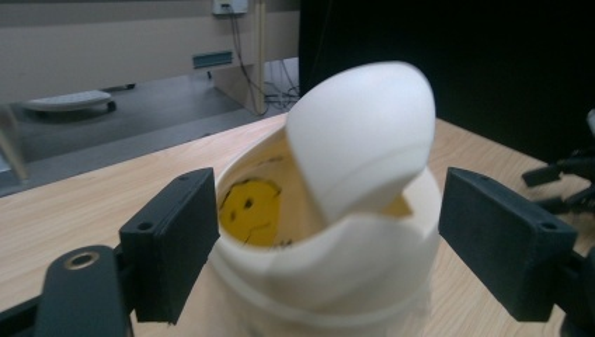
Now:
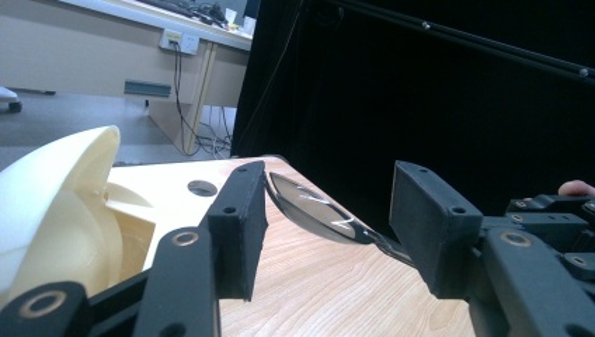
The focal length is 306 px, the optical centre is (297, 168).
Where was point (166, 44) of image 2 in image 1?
[218, 9]
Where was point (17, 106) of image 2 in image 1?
[113, 104]
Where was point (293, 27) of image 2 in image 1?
out of view
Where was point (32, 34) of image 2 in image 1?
[112, 34]
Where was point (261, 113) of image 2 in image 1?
[324, 55]
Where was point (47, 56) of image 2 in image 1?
[127, 52]
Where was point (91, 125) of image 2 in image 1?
[172, 107]
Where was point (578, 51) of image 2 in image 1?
out of view
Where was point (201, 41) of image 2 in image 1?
out of view
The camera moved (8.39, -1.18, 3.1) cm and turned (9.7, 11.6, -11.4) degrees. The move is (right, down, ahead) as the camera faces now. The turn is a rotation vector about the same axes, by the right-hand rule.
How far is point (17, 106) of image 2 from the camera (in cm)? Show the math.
Same point in image 1: (113, 104)
Lens distortion: small
Without the rotation = (113, 104) rotated by (-9.7, -11.6, 11.4) degrees = (39, 105)
Shift in x = 39 − 17 = 22 px
Pixels from centre = 39 − 297 = -258 px
Depth = (focal length × move right − pixels from centre × move ahead) ÷ shift = (306 × 8.39 − (-258) × 3.1) ÷ 22 = (2567.34 − (-799.8)) ÷ 22 = 3367.14 ÷ 22 = 153.1 cm
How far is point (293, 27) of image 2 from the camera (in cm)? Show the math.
Same point in image 1: out of view, so can't triangulate
Depth ≈ 136.8 cm
